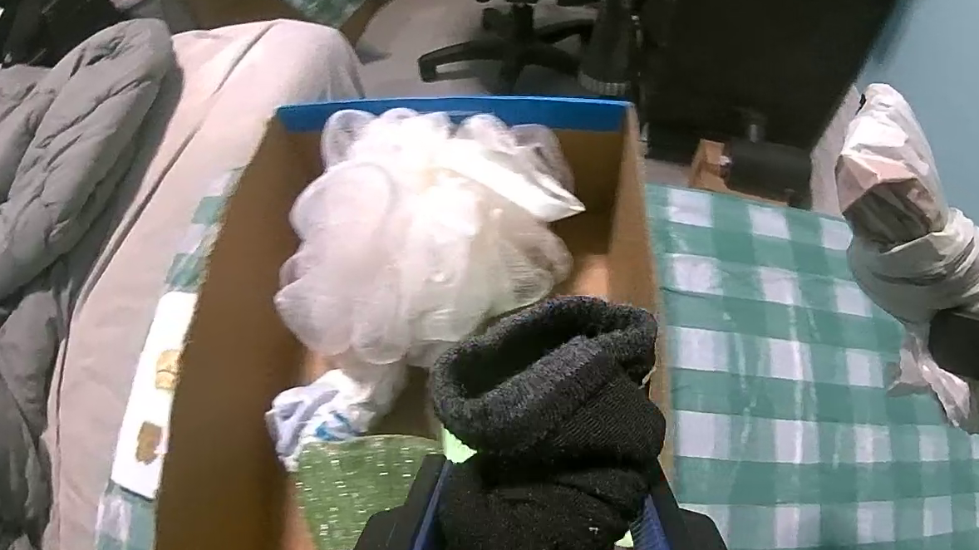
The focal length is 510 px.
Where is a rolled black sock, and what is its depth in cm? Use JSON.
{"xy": [551, 434], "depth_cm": 8.8}
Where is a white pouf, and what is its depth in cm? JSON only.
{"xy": [416, 243], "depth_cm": 22.2}
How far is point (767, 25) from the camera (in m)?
0.847
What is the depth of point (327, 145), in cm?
22.9
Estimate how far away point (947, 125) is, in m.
0.627
